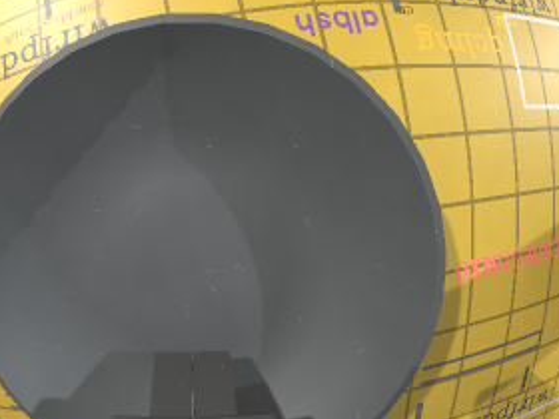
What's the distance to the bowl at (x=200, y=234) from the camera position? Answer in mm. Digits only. 125
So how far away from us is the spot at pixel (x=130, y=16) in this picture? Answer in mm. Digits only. 116
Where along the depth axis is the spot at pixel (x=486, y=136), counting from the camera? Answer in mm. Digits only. 135
